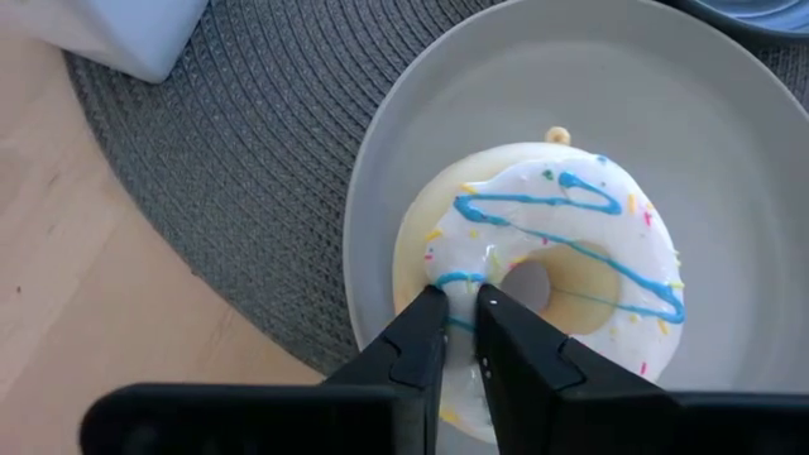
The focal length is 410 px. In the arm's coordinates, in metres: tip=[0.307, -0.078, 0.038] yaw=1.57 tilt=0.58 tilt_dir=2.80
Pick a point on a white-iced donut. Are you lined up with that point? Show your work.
White-iced donut: at (535, 201)
Spot straight below the gripper: (416, 305)
Gap right in the picture: about 0.020 m
Gap up in the picture: about 0.025 m
Picture right, in the arm's axes = (cos(yaw), sin(yaw)) = (cos(1.57), sin(1.57)) = (0.001, 1.000)
Picture up, in the arm's axes = (-sin(yaw), cos(yaw)) = (-1.000, 0.001)
Move = gap right * picture right + gap up * picture up = 0.020 * (0.001, 1.000) + 0.025 * (-1.000, 0.001) = (-0.025, 0.020) m
New position = tip + move = (0.307, -0.078) + (-0.025, 0.020) = (0.282, -0.058) m
Distance to move = sqrt((-0.025)^2 + 0.020^2) = 0.032 m
Lined up (within 0.02 m)? 0.032 >= 0.02, so no
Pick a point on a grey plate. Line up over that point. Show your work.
Grey plate: at (666, 101)
Spot straight below the gripper: (416, 305)
Gap right in the picture: about 0.108 m
Gap up in the picture: about 0.084 m
Picture right, in the arm's axes = (cos(yaw), sin(yaw)) = (cos(1.57), sin(1.57)) = (0.001, 1.000)
Picture up, in the arm's axes = (-sin(yaw), cos(yaw)) = (-1.000, 0.001)
Move = gap right * picture right + gap up * picture up = 0.108 * (0.001, 1.000) + 0.084 * (-1.000, 0.001) = (-0.084, 0.108) m
New position = tip + move = (0.307, -0.078) + (-0.084, 0.108) = (0.223, 0.030) m
Distance to move = sqrt((-0.084)^2 + 0.108^2) = 0.137 m
Lined up already (within 0.02 m)? 0.137 >= 0.02, so no
